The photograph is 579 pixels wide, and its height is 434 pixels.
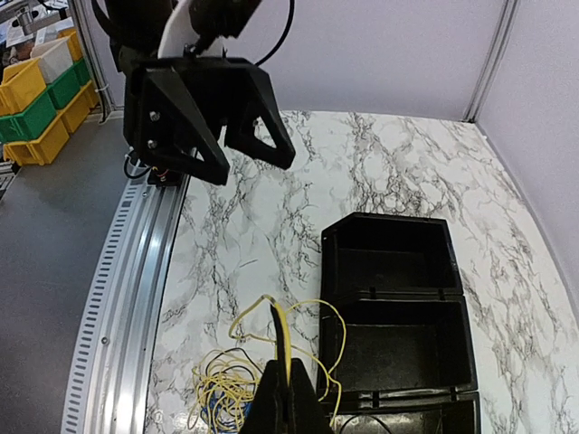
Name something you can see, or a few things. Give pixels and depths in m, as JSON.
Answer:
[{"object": "black tray", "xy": [389, 344], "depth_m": 0.373}]

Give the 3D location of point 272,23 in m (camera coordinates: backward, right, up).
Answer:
(-0.615, -0.021, 0.432)

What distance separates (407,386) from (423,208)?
0.316 metres

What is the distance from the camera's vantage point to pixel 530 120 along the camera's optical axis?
0.533m

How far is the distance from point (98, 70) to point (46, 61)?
0.151 metres

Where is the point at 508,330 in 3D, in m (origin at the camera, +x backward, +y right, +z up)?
(-0.373, 0.352, -0.180)

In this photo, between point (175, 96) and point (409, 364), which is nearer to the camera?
point (175, 96)

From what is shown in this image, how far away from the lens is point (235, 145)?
24.1cm

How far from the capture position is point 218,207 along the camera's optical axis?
1.712ft

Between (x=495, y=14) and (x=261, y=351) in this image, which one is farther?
(x=495, y=14)

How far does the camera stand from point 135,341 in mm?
372

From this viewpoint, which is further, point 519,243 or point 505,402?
point 519,243

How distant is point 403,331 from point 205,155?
354 millimetres

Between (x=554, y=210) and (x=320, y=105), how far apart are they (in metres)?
0.621

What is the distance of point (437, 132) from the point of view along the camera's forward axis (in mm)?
684

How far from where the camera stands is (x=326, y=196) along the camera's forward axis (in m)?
0.540

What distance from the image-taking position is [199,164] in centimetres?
17.8

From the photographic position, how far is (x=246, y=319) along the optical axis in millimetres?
398
